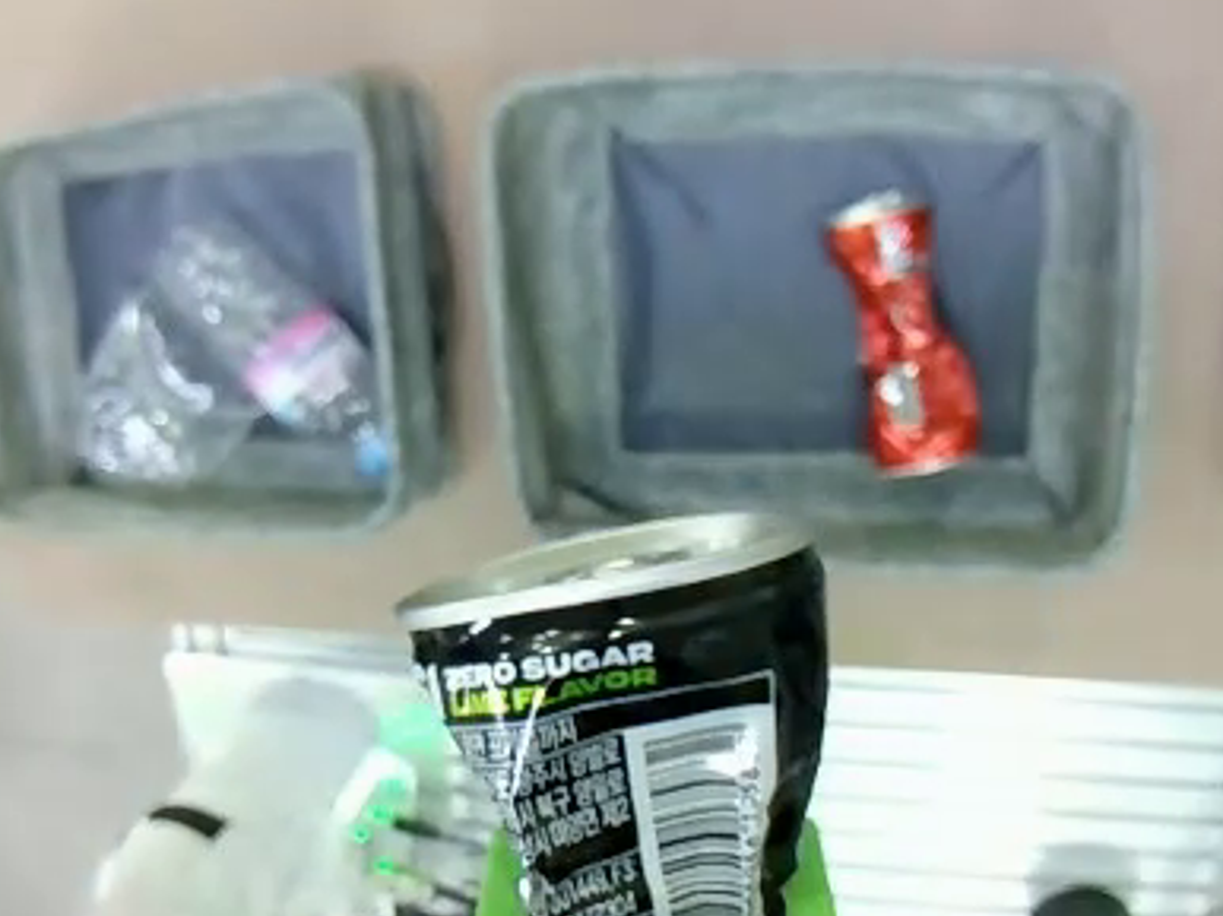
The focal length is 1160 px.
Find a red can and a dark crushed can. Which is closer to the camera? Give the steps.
Red can: at (920, 372), depth ≈ 50.9 cm
Dark crushed can: at (628, 686), depth ≈ 11.8 cm
Compare the depths: 11.8 < 50.9
Closer: dark crushed can
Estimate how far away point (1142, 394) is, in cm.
45.9
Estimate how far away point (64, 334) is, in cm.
64.1
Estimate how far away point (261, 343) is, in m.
0.570
